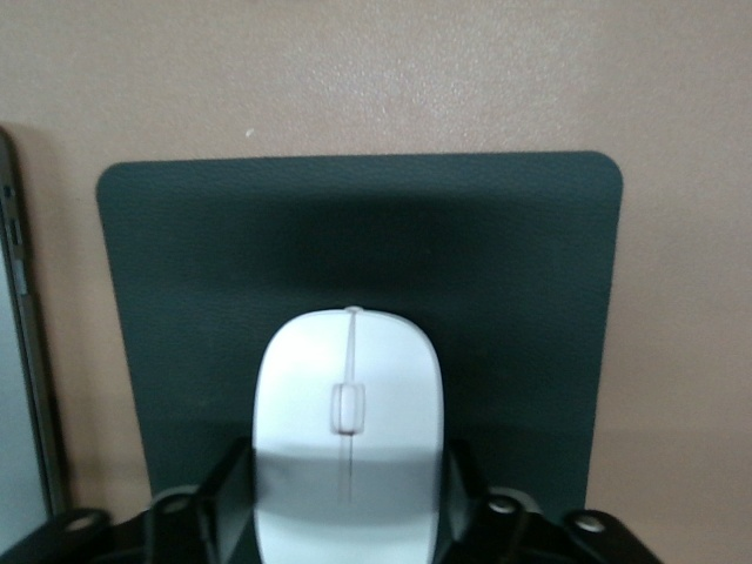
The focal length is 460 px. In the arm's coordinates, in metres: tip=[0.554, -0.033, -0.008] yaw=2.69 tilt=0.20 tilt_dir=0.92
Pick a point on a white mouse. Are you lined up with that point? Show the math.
White mouse: at (348, 434)
Where the gripper would land: (351, 459)
Gap right in the picture ≈ 0.002 m
Gap up in the picture ≈ 0.024 m
Picture right, in the arm's axes = (cos(yaw), sin(yaw)) = (cos(2.69), sin(2.69)) = (-0.900, 0.436)
Picture up, in the arm's axes = (-sin(yaw), cos(yaw)) = (-0.436, -0.900)
Move = gap right × picture right + gap up × picture up = 0.002 × (-0.900, 0.436) + 0.024 × (-0.436, -0.900) = (-0.012, -0.021) m
Goal = tip + move = (0.554, -0.033) + (-0.012, -0.021) = (0.542, -0.054) m
Distance to move = √((-0.012)² + (-0.021)²) = 0.024 m
Lined up (within 0.02 m)? 0.024 ≥ 0.02, so no
